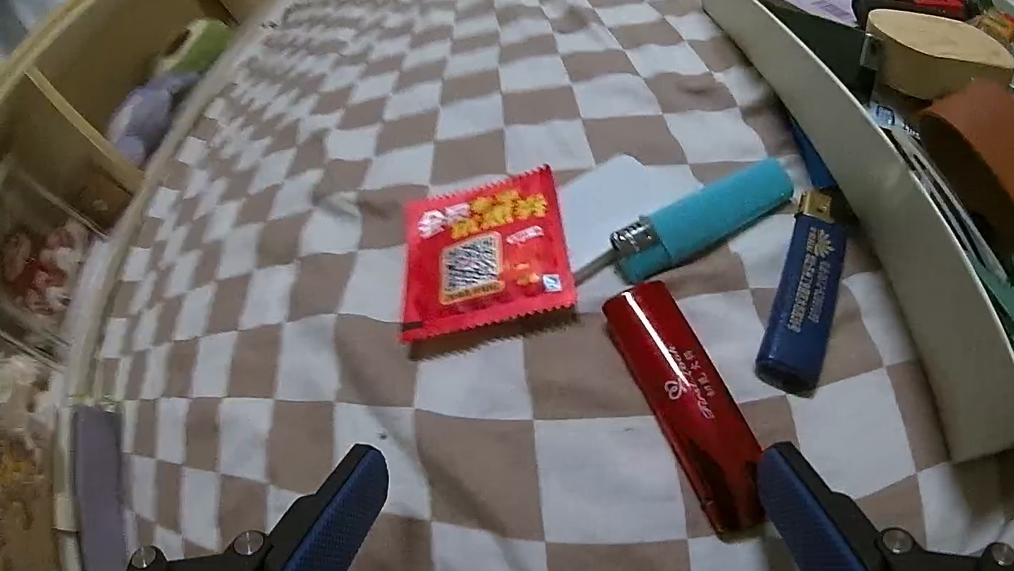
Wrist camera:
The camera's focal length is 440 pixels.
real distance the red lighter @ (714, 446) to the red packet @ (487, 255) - 0.11 m.
